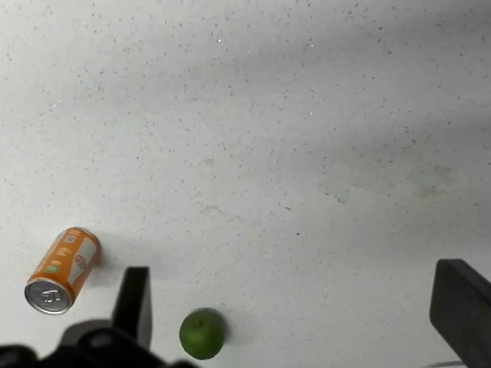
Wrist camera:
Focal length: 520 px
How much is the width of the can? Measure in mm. 54
